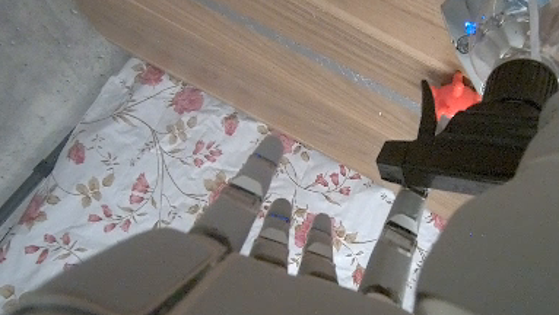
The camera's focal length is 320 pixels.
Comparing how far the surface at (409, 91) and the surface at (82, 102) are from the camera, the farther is the surface at (82, 102).
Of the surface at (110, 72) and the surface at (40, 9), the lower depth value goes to the surface at (40, 9).
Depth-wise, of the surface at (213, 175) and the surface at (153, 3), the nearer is the surface at (153, 3).
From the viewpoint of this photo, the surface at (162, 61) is 72.4 centimetres away.
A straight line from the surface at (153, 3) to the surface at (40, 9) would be 23.1 centimetres long.
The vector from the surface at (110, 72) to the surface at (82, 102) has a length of 8.1 centimetres.
